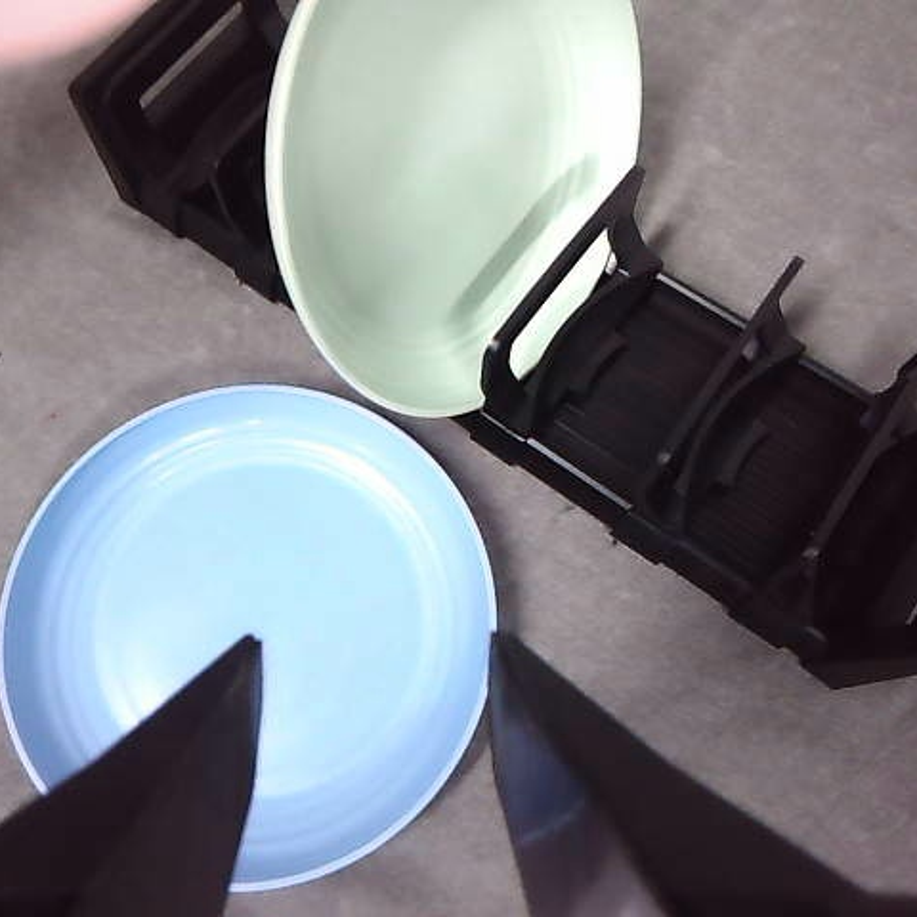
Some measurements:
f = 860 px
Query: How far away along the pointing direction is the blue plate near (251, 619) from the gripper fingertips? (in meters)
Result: Looks like 0.213 m.
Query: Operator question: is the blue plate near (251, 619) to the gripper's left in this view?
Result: Yes
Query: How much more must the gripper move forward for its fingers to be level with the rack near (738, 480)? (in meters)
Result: 0.241 m along the approach axis.
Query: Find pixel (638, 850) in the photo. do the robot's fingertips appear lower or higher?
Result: In the photo, the robot's fingertips appear higher than pixel (638, 850).
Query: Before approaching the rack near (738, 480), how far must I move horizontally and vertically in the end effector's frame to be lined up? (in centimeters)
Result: You'd move 15.9 cm right and 7.3 cm down.
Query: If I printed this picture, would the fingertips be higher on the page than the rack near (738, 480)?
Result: No.
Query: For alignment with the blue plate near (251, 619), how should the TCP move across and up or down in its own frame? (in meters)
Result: Shift 0.051 m left and 0.126 m down.
